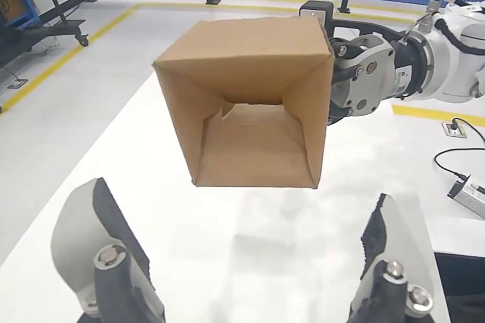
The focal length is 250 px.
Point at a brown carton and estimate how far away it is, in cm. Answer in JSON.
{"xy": [246, 88], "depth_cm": 14.0}
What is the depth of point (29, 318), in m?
0.281
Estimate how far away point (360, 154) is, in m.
0.482
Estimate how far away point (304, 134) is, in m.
0.148
